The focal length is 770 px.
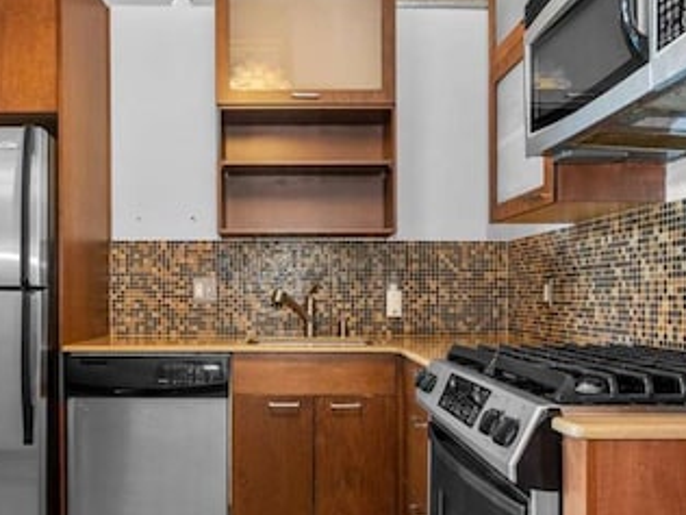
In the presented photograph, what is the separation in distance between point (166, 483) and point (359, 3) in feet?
7.01

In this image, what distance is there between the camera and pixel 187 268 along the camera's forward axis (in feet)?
11.8

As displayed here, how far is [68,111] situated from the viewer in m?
2.97

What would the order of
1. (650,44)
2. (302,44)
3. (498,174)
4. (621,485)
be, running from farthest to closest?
(302,44) > (498,174) > (650,44) > (621,485)

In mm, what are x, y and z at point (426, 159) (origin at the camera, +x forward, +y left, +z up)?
(3748, -392, 464)

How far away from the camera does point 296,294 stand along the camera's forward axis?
3.60 meters

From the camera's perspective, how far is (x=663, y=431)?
50.8 inches

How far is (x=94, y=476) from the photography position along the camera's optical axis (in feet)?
9.40

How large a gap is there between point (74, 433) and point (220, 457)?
56 cm

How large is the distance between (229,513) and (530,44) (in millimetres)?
1974

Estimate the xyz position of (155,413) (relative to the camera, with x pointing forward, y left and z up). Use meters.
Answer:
(2.90, 0.72, -0.60)

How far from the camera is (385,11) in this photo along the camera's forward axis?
3343 millimetres

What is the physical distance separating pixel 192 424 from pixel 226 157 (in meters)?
1.25

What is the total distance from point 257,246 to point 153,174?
60cm

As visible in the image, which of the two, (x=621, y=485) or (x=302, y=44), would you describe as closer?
(x=621, y=485)

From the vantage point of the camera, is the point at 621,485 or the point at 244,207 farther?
the point at 244,207

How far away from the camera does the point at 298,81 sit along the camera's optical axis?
333cm

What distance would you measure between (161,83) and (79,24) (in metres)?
0.57

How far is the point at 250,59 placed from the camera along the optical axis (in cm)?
334

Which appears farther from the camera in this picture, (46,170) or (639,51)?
(46,170)

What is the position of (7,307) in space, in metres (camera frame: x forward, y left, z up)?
(2.64, 1.18, -0.18)

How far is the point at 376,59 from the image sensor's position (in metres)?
3.35

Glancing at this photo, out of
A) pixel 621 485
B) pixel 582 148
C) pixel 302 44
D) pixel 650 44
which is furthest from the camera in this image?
pixel 302 44
